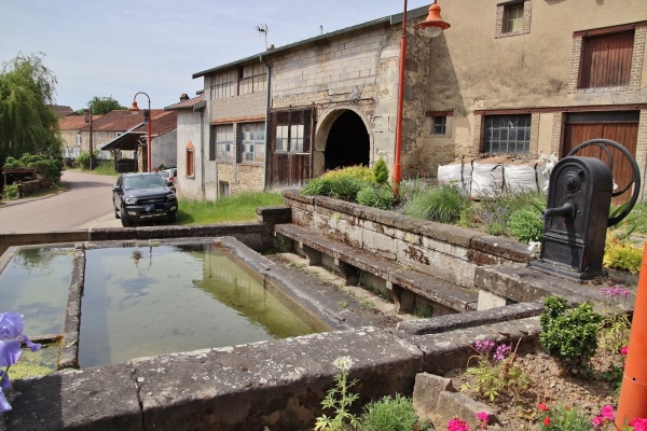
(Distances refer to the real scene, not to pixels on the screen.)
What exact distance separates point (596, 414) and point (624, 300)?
1.38 meters

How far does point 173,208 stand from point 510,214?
9.42 m

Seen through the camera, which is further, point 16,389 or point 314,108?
point 314,108

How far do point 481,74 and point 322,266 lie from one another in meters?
6.70

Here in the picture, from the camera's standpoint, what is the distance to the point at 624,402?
1.98m

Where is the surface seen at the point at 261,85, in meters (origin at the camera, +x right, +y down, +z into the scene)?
(-2.30, -4.81, 17.41)

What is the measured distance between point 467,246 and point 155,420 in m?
4.51

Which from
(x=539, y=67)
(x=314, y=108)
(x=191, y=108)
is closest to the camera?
(x=539, y=67)

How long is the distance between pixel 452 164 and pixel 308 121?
4.91 meters

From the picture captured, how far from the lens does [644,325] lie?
1903 millimetres

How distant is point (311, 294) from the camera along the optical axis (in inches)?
207

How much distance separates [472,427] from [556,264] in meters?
2.62

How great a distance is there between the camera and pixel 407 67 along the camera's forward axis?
1191 centimetres

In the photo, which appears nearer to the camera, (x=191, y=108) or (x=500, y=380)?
(x=500, y=380)

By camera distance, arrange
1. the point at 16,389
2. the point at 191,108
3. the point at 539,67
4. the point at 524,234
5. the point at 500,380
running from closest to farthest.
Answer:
the point at 16,389 → the point at 500,380 → the point at 524,234 → the point at 539,67 → the point at 191,108

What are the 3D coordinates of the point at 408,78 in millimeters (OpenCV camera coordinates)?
(2156, -3502, 11969)

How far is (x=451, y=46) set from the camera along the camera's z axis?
12.3 meters

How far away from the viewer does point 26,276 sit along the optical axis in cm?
651

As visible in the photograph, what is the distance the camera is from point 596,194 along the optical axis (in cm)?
389

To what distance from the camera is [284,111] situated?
1595 cm

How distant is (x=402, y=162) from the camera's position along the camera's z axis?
40.2 ft

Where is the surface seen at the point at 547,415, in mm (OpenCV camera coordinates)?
(1030, 921, 2164)

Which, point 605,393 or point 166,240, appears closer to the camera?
point 605,393
